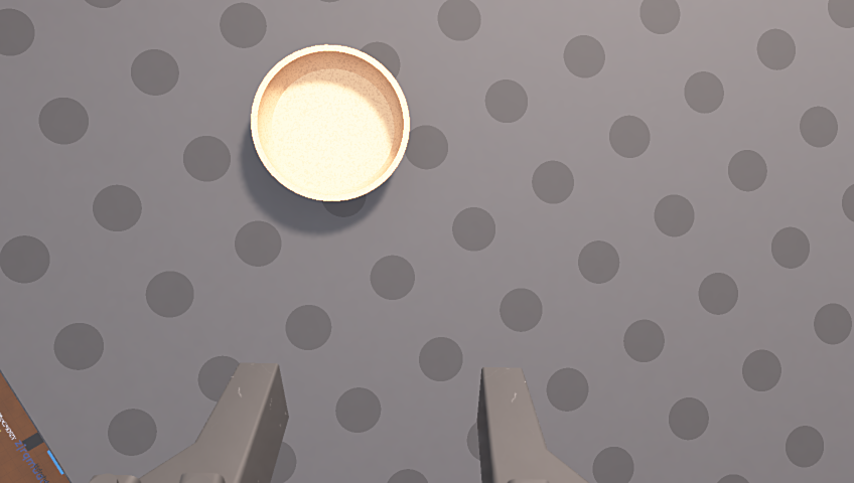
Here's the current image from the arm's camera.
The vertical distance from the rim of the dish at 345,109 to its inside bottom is 0.5 inches.
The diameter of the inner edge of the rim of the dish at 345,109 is 2.5 inches.
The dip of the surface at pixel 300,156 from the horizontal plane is 0 degrees.
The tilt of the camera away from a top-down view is 6 degrees.
